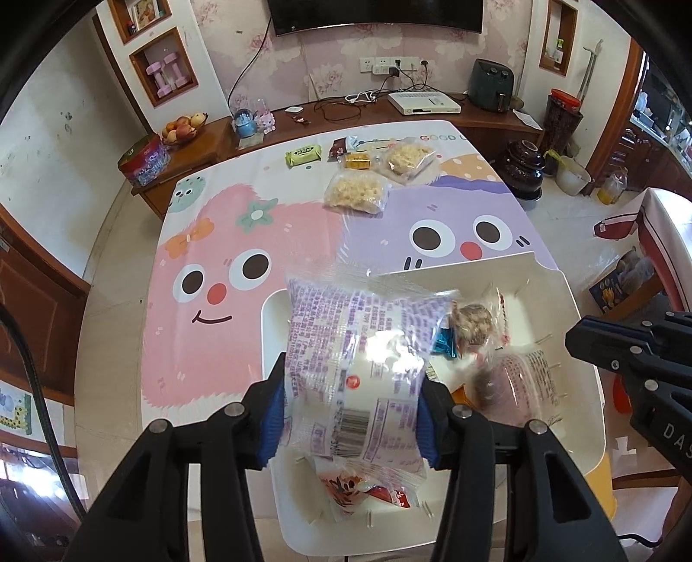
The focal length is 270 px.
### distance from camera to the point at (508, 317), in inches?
The point at (508, 317) appears at a camera distance of 11.3in.

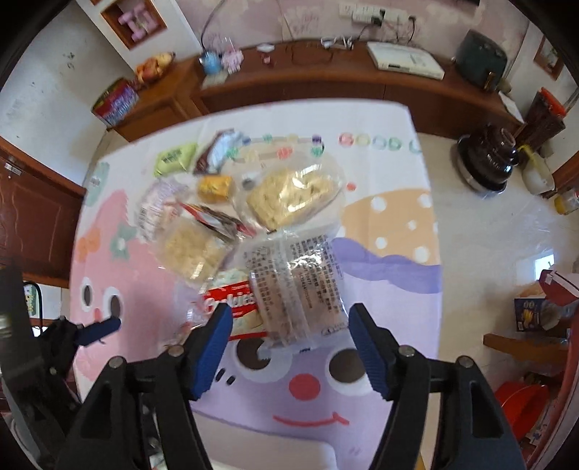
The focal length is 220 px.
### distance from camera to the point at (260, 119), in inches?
The point at (260, 119) appears at a camera distance of 10.9in.

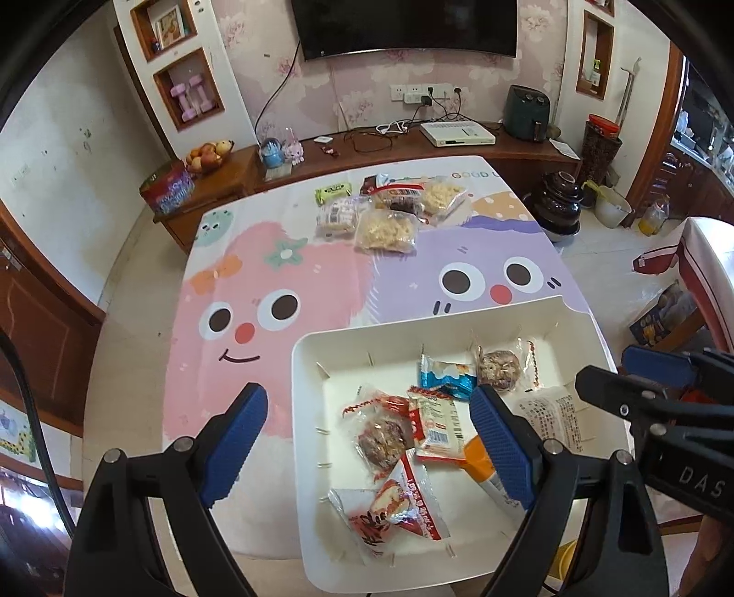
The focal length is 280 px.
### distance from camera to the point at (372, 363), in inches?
The point at (372, 363) appears at a camera distance of 12.2in.

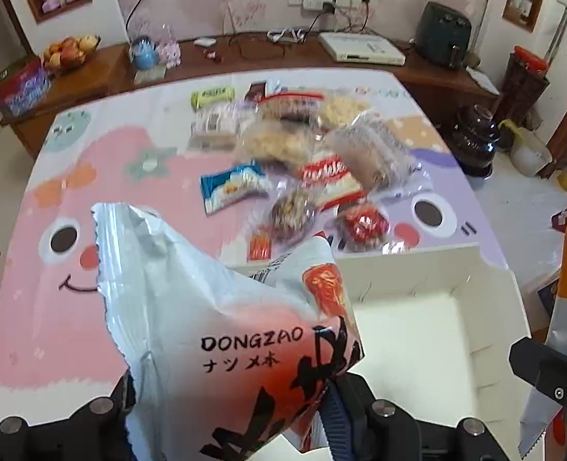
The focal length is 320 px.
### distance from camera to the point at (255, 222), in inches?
The point at (255, 222) appears at a camera distance of 13.7in.

